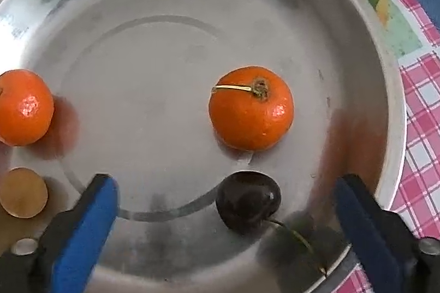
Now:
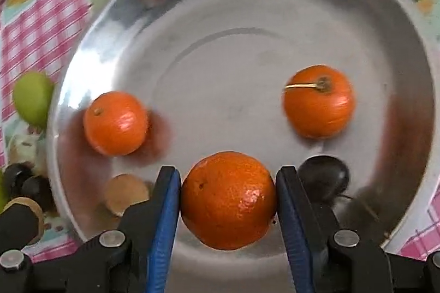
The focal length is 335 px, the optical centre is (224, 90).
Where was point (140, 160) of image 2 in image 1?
[41, 154]
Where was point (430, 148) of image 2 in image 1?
[381, 172]
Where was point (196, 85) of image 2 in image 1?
[112, 73]
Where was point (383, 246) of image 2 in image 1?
[319, 284]
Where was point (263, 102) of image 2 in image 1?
[186, 102]
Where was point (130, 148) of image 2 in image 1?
[31, 138]
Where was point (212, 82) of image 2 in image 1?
[131, 72]
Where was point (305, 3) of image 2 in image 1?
out of view
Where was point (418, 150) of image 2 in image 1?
[363, 176]
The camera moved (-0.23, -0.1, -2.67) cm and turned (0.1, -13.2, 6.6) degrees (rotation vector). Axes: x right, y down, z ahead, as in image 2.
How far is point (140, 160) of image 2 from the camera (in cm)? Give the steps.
In image 1: (41, 154)
Lens distortion: too large to triangulate
Estimated depth ≈ 20.6 cm
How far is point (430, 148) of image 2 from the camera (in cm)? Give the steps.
In image 1: (381, 172)
Lens distortion: too large to triangulate
Estimated depth ≈ 12.7 cm
